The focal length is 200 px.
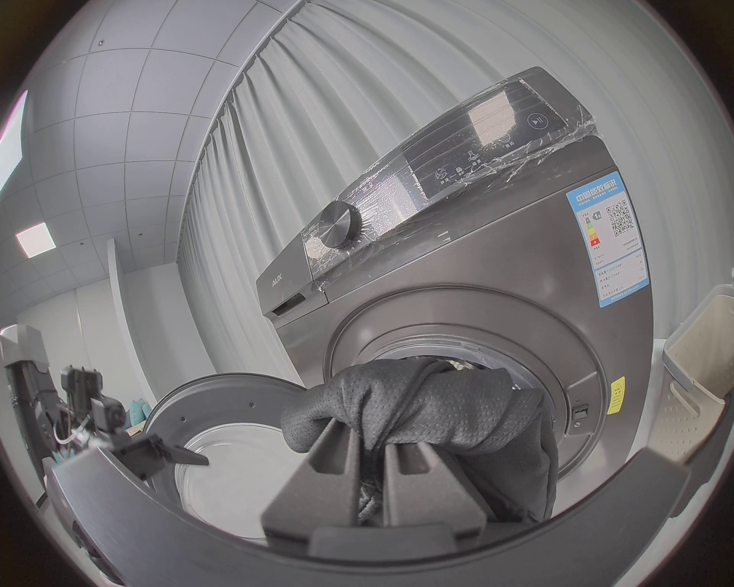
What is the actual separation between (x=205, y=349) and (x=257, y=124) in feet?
12.589

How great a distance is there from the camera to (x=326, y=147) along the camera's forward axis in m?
0.831

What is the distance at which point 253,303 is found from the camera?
55.91 inches

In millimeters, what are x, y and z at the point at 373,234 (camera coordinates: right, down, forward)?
(6, -66, 219)

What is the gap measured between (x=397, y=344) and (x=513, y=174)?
0.754 feet

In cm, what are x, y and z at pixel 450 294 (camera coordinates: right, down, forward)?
(8.9, 0.2, 20.4)

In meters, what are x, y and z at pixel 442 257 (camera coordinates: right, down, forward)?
(0.076, -0.036, 0.193)

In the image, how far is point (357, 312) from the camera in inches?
11.04

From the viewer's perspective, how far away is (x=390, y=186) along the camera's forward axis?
0.200 metres

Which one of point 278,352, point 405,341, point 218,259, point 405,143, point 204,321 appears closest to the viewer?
point 405,143

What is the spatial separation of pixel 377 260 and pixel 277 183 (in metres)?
1.118

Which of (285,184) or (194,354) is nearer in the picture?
(285,184)

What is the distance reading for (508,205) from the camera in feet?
0.477

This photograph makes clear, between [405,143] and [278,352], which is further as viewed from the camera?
[278,352]

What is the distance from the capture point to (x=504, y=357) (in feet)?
0.616

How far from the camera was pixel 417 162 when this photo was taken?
7.01 inches

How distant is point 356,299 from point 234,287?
1748 mm

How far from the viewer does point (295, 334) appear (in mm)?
379

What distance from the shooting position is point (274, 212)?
106.6 cm

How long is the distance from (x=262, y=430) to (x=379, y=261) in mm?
344

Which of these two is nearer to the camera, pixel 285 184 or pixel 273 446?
pixel 273 446

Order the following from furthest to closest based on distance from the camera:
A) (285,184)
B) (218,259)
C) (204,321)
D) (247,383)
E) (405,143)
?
(204,321), (218,259), (285,184), (247,383), (405,143)

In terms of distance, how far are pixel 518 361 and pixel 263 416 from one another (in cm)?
39.0
